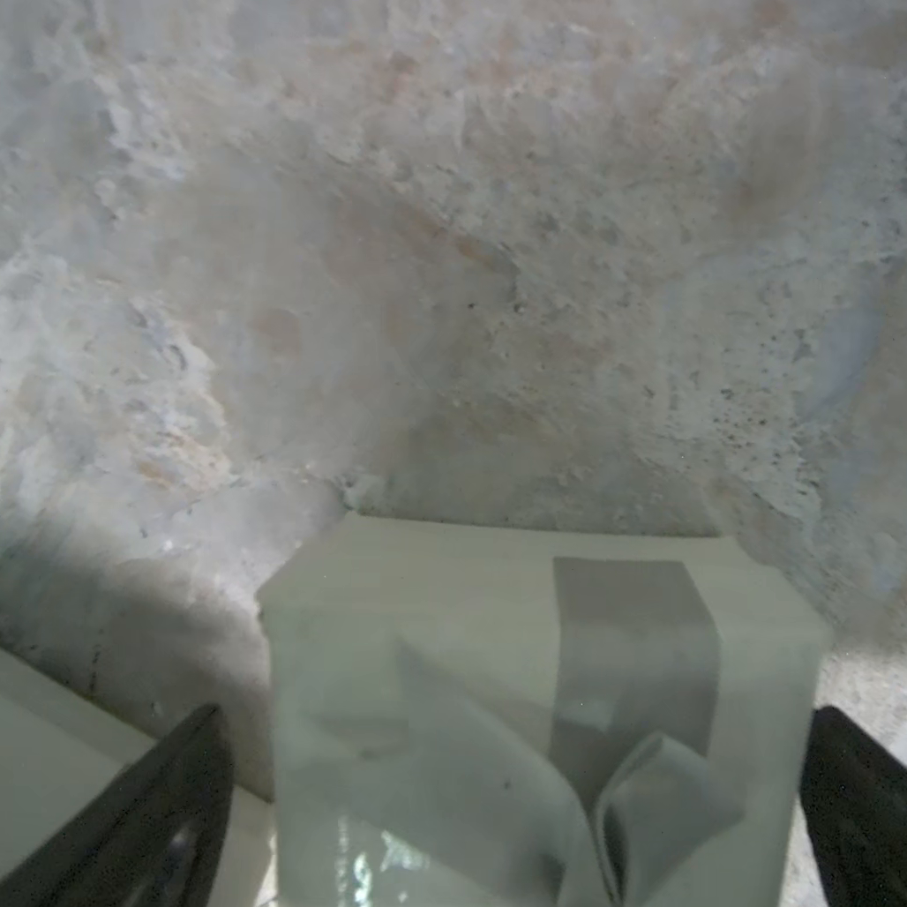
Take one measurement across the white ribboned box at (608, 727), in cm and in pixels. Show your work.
True size ≈ 6.8 cm
Edge pixels: (274, 727), (808, 727)
Size in the image = 808 − 274 = 534 px
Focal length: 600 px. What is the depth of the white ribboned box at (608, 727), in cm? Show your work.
Distance from the camera = focal length × true size / size in the image = 600 × 6.8 / 534 = 7.6 cm
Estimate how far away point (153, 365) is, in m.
0.108
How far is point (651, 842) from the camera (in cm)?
7.4
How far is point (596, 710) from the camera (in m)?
0.073
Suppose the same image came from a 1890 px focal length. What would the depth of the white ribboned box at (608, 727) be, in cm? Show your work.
Distance from the camera = focal length × true size / size in the image = 1890 × 6.8 / 534 = 24.1 cm
